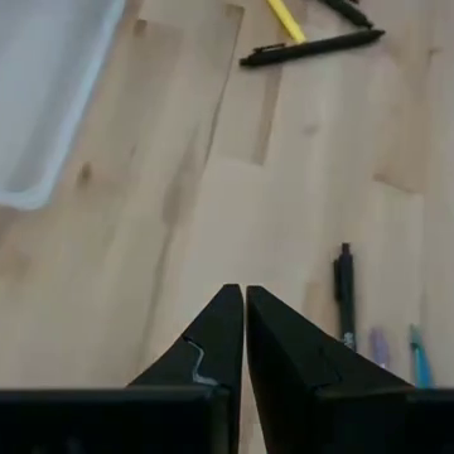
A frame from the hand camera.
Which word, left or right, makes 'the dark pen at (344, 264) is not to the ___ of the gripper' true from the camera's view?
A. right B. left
B
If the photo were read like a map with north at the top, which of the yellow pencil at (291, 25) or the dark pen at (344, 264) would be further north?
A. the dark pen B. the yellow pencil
B
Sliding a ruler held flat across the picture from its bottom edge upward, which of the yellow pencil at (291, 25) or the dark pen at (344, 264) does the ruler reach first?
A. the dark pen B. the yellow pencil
A
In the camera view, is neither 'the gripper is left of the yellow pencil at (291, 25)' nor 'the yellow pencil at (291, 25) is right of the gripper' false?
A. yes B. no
A
